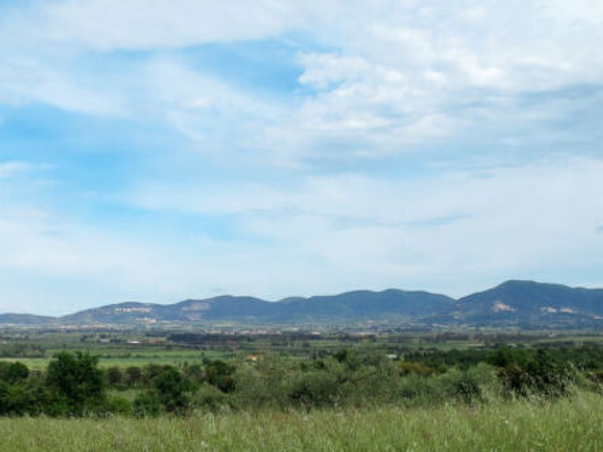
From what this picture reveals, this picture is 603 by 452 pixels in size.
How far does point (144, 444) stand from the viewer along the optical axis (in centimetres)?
676

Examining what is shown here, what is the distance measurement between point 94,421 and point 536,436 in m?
10.6

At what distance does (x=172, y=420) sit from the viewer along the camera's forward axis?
10.7 metres

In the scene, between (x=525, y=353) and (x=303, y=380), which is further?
(x=525, y=353)

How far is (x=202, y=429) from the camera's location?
798 centimetres

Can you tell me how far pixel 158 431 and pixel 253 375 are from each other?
80.5 feet

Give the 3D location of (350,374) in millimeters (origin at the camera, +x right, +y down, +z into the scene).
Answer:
(2820, 8877, 31040)

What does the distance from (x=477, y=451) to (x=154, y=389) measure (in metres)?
62.2

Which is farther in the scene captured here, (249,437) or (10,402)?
(10,402)

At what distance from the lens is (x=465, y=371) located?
3741 centimetres

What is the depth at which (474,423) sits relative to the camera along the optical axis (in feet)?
23.7

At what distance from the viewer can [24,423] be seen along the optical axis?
46.5ft

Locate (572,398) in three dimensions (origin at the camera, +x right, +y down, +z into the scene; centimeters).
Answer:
(438, 287, 881)

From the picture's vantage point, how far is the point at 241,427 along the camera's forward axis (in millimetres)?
8091

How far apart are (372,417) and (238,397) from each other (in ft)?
80.5

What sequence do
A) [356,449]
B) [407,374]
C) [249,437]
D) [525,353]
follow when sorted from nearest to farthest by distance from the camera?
[356,449] → [249,437] → [407,374] → [525,353]

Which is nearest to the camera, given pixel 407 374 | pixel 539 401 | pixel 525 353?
pixel 539 401

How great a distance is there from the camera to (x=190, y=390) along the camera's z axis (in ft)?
178

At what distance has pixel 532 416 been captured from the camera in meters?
7.05

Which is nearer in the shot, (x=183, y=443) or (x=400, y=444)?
(x=400, y=444)

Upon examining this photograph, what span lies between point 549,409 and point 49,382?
69.5 metres

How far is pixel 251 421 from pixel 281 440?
2830 mm

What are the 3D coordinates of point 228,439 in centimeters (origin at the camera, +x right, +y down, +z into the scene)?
(-98, 286, 687)
